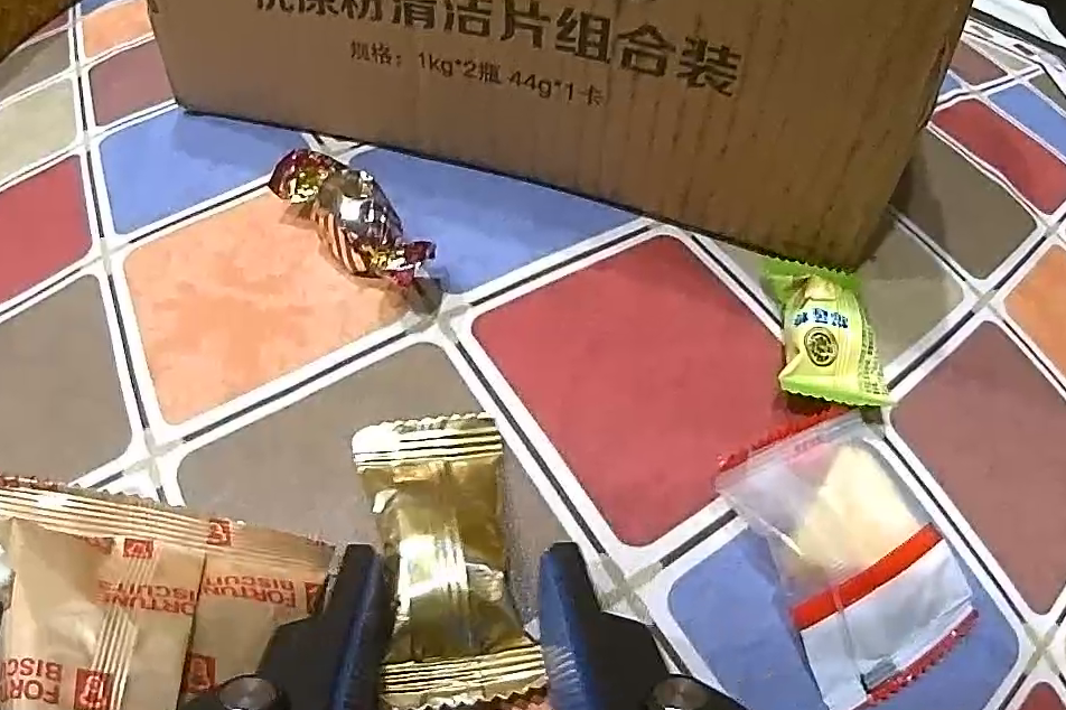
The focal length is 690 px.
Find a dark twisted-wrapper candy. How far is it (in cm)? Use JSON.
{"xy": [353, 215], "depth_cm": 16.4}
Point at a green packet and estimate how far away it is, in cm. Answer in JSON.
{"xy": [832, 357], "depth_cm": 14.4}
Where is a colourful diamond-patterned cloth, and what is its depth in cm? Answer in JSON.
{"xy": [73, 287], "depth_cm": 17.9}
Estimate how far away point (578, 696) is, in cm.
8.3
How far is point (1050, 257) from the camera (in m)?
0.182
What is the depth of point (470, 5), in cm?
15.2
